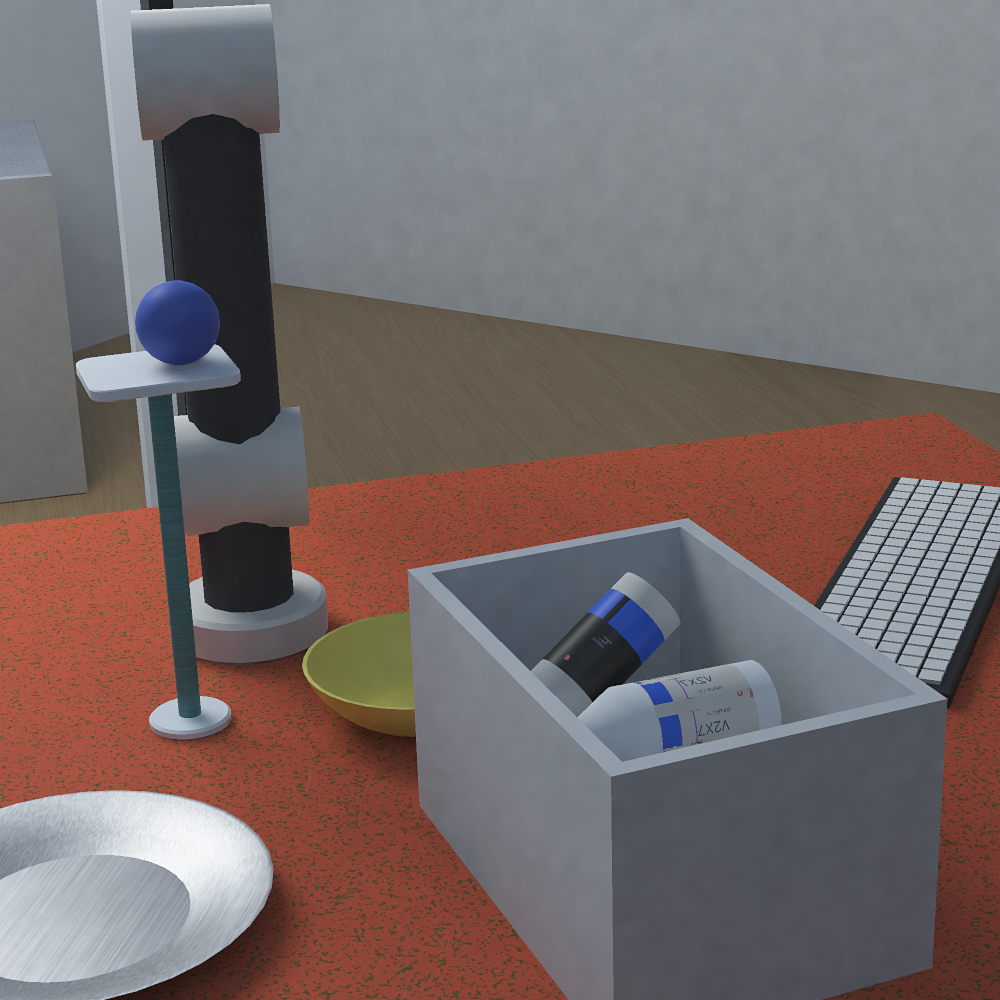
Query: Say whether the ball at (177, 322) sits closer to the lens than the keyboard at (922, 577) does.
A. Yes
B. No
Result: A
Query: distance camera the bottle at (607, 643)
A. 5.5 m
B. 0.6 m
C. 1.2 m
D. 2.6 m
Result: C
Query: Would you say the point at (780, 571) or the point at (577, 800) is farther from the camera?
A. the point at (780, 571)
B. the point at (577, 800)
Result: A
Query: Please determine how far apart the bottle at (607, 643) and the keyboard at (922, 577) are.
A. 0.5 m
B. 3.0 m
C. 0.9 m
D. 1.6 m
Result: A
